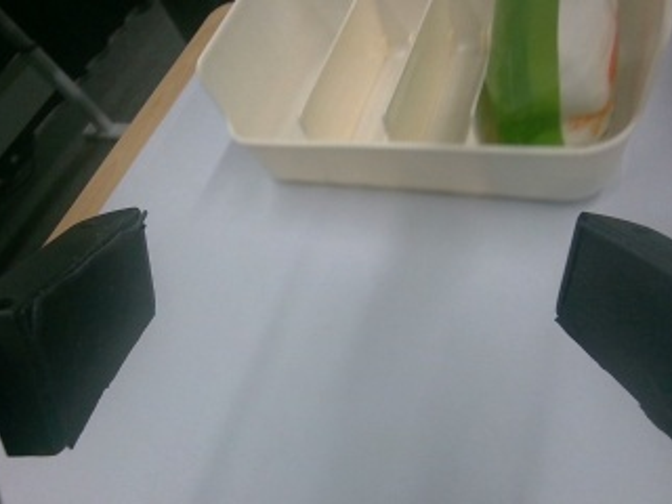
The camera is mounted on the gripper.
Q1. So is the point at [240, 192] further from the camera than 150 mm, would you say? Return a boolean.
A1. true

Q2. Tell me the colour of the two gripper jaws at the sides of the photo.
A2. The gripper jaws are black.

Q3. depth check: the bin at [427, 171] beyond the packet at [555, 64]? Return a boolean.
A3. true

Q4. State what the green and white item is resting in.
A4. A divided plastic tray

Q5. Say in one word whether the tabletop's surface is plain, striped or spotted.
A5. Plain

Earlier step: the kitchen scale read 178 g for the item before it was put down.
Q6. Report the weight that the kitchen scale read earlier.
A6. 178 g

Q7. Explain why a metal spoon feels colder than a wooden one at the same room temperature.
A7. Metal conducts heat away from your hand faster than wood does.

